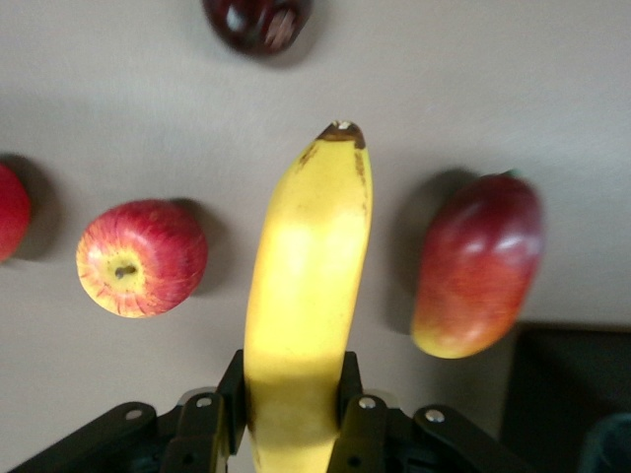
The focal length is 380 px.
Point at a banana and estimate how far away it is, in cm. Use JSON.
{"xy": [316, 227], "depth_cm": 11.7}
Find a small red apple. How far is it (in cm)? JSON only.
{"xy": [14, 197], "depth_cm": 24.6}
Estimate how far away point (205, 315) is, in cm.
29.3
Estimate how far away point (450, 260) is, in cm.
21.7
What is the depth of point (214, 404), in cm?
11.5
